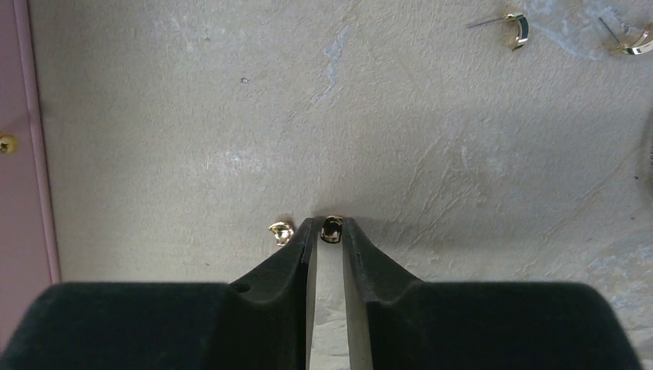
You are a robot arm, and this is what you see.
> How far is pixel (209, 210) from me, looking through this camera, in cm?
Roughly 15.6 centimeters.
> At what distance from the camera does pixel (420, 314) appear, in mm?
About 33 millimeters from the camera.
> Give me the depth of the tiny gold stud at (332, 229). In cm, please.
It's 15.3 centimeters away.
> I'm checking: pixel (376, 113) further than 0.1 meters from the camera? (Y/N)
Y
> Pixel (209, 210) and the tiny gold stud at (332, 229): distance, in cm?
My estimate is 5.8 centimeters.
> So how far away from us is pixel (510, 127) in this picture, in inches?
5.0 inches.
